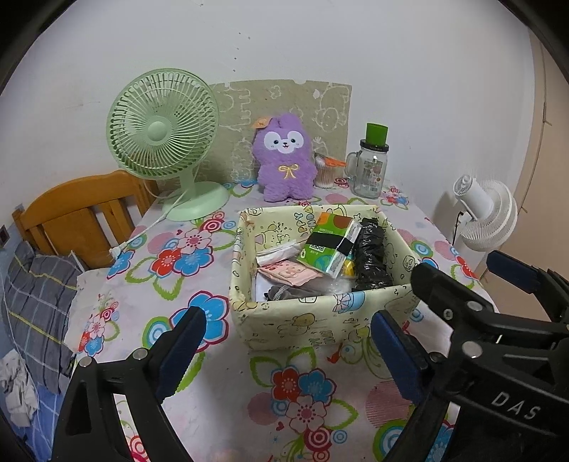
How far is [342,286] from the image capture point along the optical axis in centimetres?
24.7

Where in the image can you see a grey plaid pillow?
(36, 302)

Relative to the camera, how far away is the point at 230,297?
174 millimetres

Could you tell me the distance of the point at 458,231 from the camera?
618 mm

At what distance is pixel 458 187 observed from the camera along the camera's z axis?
0.56 meters

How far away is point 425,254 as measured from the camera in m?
0.36

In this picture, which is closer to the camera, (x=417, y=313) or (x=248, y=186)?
(x=417, y=313)

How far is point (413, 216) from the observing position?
1.522ft

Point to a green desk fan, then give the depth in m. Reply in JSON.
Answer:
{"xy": [164, 142], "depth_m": 0.296}

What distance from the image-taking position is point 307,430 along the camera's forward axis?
0.16 m

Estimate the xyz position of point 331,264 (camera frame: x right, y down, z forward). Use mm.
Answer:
(50, 18, 242)

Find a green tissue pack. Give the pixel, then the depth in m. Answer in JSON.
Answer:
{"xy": [327, 245], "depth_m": 0.252}

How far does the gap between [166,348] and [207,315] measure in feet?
0.69

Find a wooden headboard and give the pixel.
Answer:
(82, 210)

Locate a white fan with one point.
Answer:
(487,213)

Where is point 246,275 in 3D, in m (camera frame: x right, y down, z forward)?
(-0.043, 0.029, 0.228)

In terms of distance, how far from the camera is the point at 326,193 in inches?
20.90

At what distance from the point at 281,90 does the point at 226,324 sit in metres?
0.53

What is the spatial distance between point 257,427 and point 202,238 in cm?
33.4

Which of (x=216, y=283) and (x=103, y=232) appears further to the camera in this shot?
(x=103, y=232)

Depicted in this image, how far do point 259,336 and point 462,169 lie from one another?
0.94 meters

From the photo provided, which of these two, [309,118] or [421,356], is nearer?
[421,356]

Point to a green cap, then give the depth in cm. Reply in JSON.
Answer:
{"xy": [376, 135], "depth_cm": 42.4}
